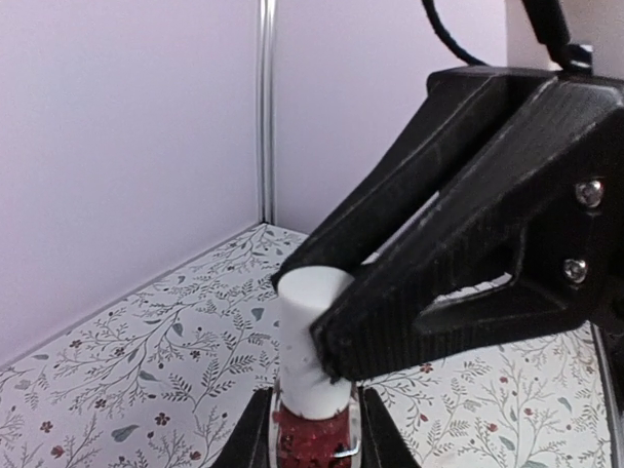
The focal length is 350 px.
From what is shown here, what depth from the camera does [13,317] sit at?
0.362 metres

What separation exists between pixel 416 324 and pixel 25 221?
20.02 inches

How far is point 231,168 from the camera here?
28.47 inches

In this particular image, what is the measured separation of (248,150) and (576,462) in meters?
0.793

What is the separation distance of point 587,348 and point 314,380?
555 millimetres

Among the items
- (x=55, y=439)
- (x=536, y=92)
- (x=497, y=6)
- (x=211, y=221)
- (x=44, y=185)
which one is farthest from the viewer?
(x=211, y=221)

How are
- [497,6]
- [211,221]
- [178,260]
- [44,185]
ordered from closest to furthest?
[44,185]
[497,6]
[178,260]
[211,221]

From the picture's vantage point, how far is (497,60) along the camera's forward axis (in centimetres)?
49.5

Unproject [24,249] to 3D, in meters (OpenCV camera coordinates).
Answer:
(-0.395, 0.024, 0.368)

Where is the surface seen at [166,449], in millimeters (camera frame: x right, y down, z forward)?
(-144, 214, 282)

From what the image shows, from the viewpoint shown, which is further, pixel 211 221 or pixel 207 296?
pixel 211 221

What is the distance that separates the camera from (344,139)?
69.7cm

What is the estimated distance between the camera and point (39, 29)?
1.000 ft

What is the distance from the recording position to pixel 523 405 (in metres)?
0.327

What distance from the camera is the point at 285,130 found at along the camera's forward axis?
30.04 inches

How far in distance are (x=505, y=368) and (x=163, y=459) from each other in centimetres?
41.5

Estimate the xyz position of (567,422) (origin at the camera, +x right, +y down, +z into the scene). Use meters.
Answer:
(0.296, 0.221, 0.292)

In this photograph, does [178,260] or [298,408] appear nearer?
[298,408]

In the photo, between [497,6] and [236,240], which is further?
[236,240]

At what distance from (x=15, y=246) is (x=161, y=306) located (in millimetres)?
240

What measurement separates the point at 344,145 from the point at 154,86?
1.273 ft

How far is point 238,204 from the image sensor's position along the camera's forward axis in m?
0.769

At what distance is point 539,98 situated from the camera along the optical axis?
6.1cm
